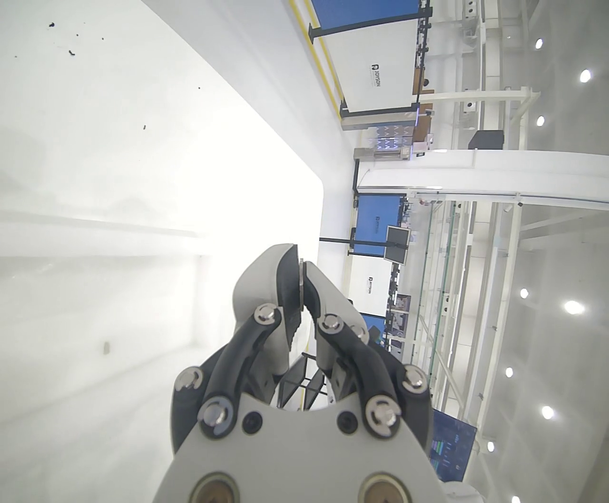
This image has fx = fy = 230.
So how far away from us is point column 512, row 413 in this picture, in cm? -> 382.6 cm.
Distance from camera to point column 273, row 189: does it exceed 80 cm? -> No.
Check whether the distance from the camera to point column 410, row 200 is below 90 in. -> No.
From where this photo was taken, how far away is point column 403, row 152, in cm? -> 412.4 cm.
